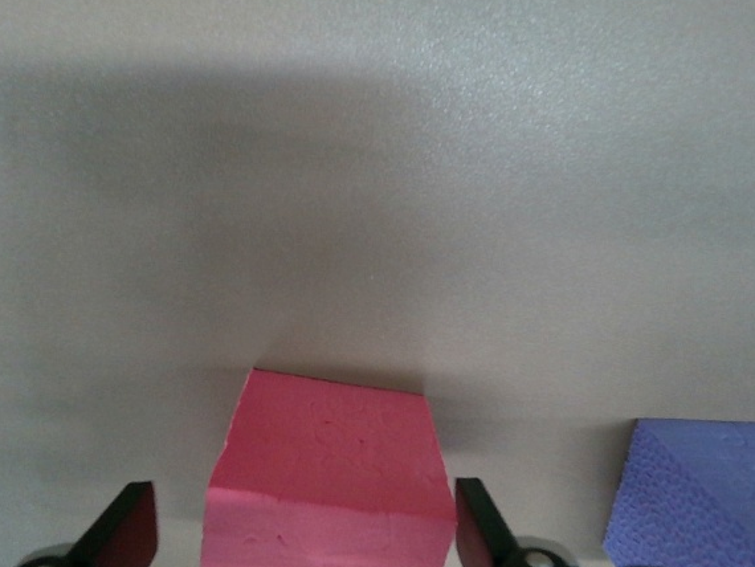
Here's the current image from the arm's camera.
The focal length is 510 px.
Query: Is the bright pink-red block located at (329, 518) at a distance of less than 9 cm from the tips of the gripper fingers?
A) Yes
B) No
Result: A)
